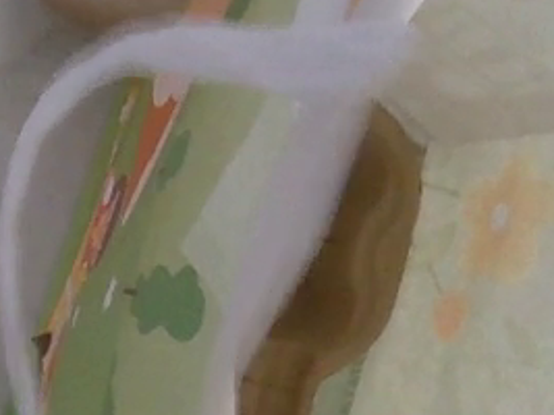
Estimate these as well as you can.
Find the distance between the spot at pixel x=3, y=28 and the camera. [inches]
I'd say 11.7in.

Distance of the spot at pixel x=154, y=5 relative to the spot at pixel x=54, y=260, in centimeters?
It's about 10.8cm.

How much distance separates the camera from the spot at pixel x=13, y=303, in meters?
Close to 0.299m.

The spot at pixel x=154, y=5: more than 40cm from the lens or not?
No.

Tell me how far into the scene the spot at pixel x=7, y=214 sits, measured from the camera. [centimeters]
Looks like 29.7cm.

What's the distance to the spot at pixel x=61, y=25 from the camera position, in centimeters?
About 30.6cm.

